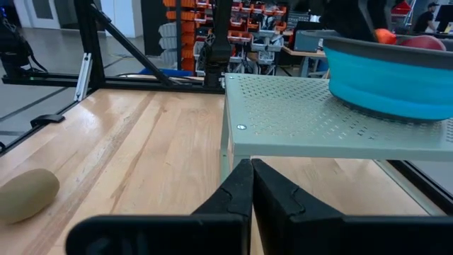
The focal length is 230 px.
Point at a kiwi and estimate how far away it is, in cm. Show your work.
Position in the image: (29, 192)
Edge pixels: (17, 176), (35, 213)
Size in the image = √((35 − 17)² + (213 − 176)²) = 41 px
True size ≈ 5.3 cm
Distance from the camera = focal length × true size / size in the image = 230 × 5.3 / 41 = 29.7 cm
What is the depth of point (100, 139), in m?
0.46
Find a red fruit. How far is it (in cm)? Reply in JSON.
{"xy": [425, 42], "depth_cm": 21.9}
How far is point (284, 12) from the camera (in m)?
2.16
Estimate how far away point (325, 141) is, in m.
0.21
